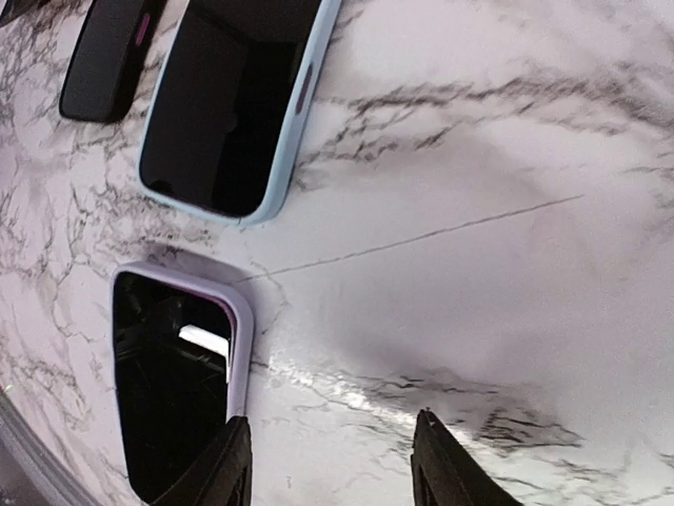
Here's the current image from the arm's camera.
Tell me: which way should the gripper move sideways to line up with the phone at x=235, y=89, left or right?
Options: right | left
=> left
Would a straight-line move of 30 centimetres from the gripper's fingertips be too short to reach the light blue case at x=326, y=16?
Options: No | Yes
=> No
